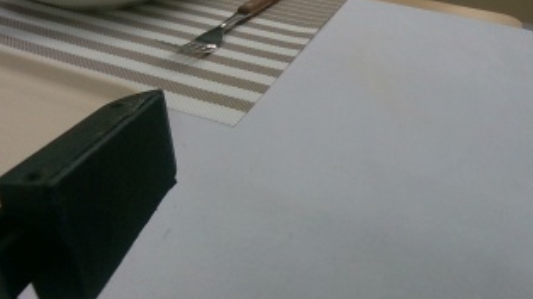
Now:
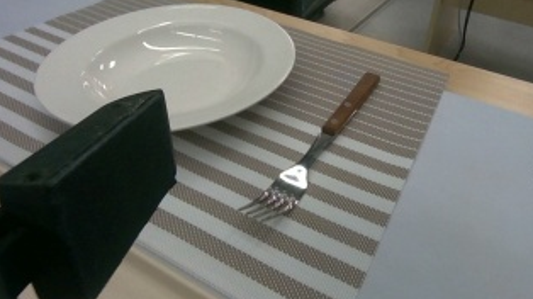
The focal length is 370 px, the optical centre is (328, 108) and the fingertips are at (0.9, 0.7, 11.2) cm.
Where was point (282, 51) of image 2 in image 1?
out of view
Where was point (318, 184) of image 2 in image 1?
[232, 42]
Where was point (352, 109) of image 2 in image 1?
[266, 0]
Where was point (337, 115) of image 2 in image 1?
[252, 1]
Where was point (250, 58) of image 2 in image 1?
out of view
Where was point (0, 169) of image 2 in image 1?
out of view
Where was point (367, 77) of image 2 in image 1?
out of view
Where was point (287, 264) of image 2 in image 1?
[201, 83]
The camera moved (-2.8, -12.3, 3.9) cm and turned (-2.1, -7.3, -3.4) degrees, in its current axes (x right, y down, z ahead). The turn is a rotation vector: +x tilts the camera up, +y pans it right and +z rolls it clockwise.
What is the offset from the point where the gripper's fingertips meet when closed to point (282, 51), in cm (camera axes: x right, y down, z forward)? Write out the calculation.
Match in image 1: out of view, so can't triangulate
Depth ≈ 34.5 cm
Right of the camera = (x − centre x) × depth / focal length = (282 − 328) × 34.5 / 370 = -4.3 cm
Down from the camera = (y − centre y) × depth / focal length = (51 − 108) × 34.5 / 370 = -5.3 cm
From the fingertips = (right, down, depth) − fingertips = (-4.3, -5.3, 34.5) − (0.9, 0.7, 11.2) = (-5.2, -6.0, 23.3) cm
Would closing now pinch that exact spot? no
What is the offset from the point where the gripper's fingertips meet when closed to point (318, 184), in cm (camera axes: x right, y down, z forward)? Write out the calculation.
Match in image 1: (232, 42)
Lens distortion: small
Corrected for the turn = (232, 42) rotated by (2.1, 7.3, 3.4) degrees = (285, 26)
Disparity in y = 26 − 184 = -158 px
Pixels from centre = 26 − 108 = -82 px
Depth = (focal length × move down − pixels from centre × move ahead) / disparity = (370 × (-12.3) − (-82) × 3.9) / (-158) = (-4551 − (-319.8)) / (-158) = -4231.2 / (-158) = 26.8 cm
Right of the camera = (x − centre x) × depth / focal length = (318 − 328) × 26.8 / 370 = -0.7 cm
Down from the camera = (y − centre y) × depth / focal length = (184 − 108) × 26.8 / 370 = 5.5 cm
From the fingertips = (right, down, depth) − fingertips = (-0.7, 5.5, 26.8) − (0.9, 0.7, 11.2) = (-1.6, 4.8, 15.6) cm
Would closing now pinch that exact spot? no
